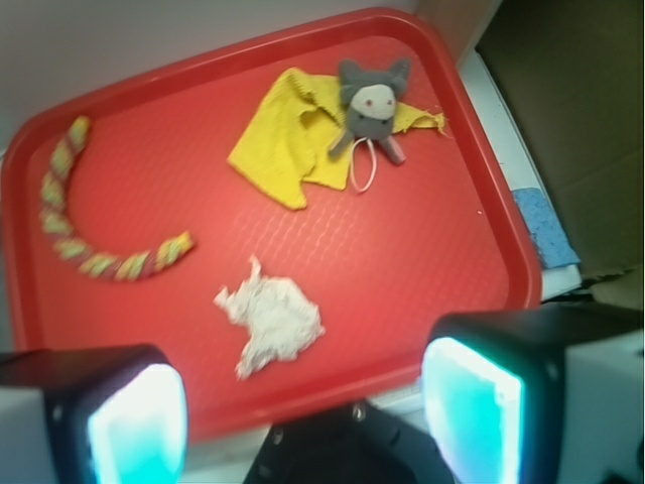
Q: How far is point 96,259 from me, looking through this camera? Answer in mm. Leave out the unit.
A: 262
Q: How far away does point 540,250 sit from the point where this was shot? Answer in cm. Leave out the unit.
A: 25.0
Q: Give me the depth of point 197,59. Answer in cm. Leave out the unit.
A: 28.7
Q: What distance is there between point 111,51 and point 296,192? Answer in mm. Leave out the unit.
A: 196
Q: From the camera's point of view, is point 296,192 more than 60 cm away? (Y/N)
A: N
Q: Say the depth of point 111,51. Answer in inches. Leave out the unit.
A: 10.3
